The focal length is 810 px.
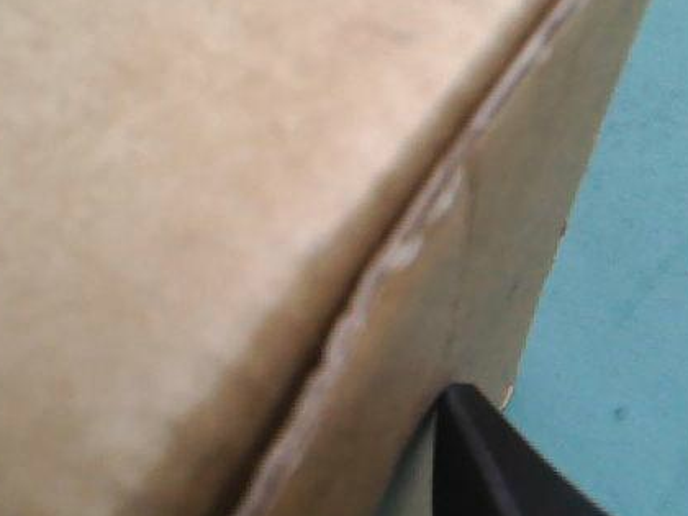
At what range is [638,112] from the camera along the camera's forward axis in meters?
0.278

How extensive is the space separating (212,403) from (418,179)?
1.06 inches

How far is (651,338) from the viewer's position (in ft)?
0.815

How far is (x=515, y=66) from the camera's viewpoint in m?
0.080

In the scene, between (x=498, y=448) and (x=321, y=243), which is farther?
(x=498, y=448)

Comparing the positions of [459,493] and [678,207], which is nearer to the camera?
[459,493]

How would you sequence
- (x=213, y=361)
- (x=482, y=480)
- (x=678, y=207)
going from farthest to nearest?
(x=678, y=207) → (x=482, y=480) → (x=213, y=361)

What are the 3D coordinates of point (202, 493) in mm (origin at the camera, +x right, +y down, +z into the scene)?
(-11, 18, 62)

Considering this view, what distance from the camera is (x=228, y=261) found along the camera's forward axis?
2.58 inches

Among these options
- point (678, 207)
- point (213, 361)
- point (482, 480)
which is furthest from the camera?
point (678, 207)

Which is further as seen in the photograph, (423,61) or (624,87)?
(624,87)

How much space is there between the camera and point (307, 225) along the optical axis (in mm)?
67

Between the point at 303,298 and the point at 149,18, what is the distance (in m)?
0.034

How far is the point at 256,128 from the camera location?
72 millimetres

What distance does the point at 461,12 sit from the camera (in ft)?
0.256

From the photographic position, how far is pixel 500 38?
78 millimetres

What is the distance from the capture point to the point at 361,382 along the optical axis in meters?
0.077

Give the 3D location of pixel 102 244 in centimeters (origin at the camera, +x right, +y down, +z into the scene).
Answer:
(-2.0, -0.1, 6.7)

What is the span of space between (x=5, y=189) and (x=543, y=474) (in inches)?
2.55

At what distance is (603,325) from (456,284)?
0.169 metres

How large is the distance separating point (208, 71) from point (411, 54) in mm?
19

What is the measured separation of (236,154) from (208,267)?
0.037 feet

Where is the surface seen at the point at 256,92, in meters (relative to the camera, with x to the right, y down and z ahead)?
(-0.008, -0.015, 0.074)
